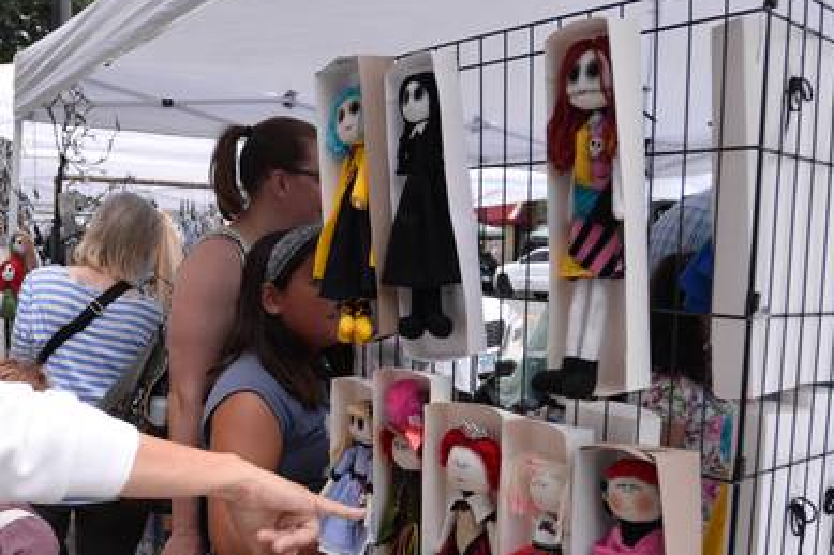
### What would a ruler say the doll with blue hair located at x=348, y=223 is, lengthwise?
Roughly 1 ft

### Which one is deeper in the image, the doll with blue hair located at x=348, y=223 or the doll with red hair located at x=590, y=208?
The doll with blue hair

